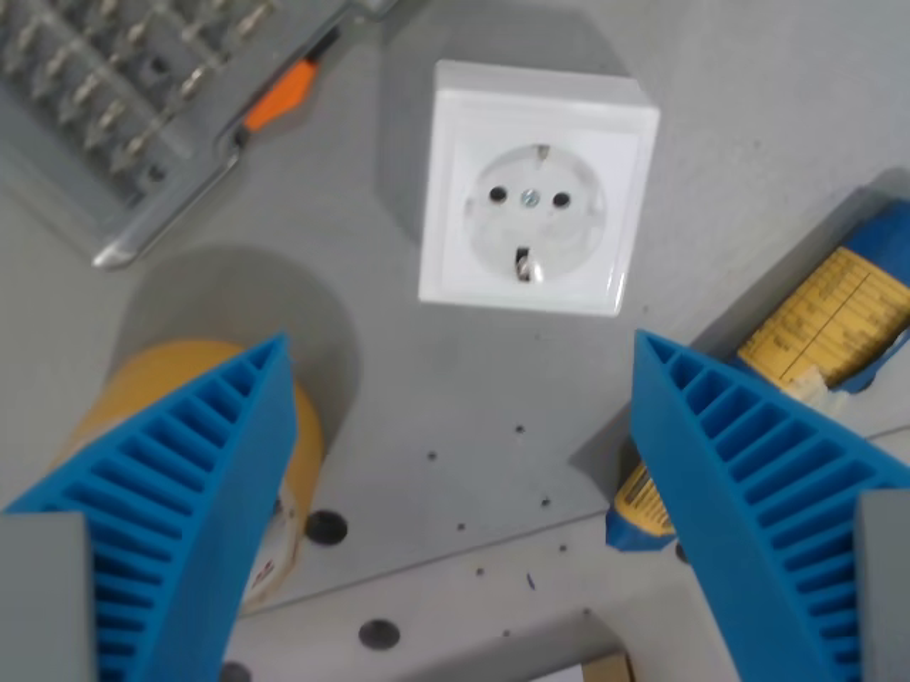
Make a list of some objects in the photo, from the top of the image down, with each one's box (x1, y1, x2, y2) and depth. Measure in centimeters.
grey metal bit case: [0, 0, 348, 269]; 26.0 cm
white power socket: [419, 61, 660, 315]; 25.4 cm
blue and yellow tube: [607, 202, 910, 551]; 28.1 cm

